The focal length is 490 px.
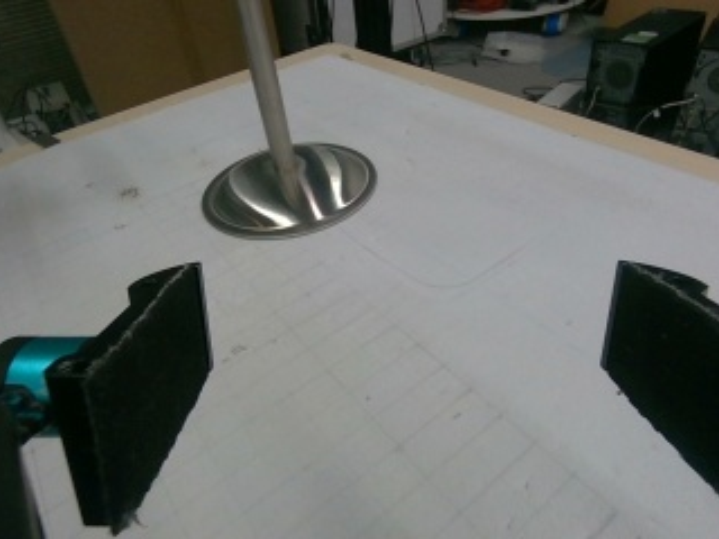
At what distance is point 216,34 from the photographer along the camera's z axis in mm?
1846

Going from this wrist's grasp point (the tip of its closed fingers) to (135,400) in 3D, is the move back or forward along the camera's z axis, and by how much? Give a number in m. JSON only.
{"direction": "back", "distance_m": 0.043}

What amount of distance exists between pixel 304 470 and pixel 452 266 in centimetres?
15.7

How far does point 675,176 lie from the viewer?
0.364m

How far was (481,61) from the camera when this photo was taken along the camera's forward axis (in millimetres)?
2434

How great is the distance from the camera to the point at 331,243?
0.345m

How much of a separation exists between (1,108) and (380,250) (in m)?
2.529

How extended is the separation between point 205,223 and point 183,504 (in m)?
0.224

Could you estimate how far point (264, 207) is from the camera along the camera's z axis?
380mm

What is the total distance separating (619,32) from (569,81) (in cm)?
67.9

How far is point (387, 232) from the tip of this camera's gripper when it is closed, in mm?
239

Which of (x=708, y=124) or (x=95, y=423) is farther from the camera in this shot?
(x=708, y=124)

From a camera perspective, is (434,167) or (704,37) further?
(704,37)

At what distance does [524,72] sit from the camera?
2277mm

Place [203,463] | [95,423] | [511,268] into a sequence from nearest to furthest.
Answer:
1. [95,423]
2. [203,463]
3. [511,268]

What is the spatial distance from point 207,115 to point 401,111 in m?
0.221

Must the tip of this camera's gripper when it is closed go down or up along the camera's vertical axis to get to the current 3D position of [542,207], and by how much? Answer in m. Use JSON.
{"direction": "up", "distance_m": 0.051}

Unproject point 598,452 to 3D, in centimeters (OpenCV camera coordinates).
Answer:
(10.3, 7.9, 21.1)

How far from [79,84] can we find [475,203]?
250.8 centimetres

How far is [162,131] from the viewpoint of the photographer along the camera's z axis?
0.534 m

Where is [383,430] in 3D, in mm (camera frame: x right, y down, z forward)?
(11, 76, 231)

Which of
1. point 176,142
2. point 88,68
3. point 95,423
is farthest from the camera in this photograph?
point 88,68

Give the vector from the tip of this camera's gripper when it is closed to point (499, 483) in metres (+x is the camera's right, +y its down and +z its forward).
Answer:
(0.051, 0.084, 0.093)

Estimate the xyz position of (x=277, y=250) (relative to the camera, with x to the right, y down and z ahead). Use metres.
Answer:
(-0.058, -0.014, 0.346)

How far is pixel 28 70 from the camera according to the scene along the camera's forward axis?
84.14 inches

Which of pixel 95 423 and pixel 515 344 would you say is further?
pixel 515 344

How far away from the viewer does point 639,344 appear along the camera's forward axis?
0.289 feet
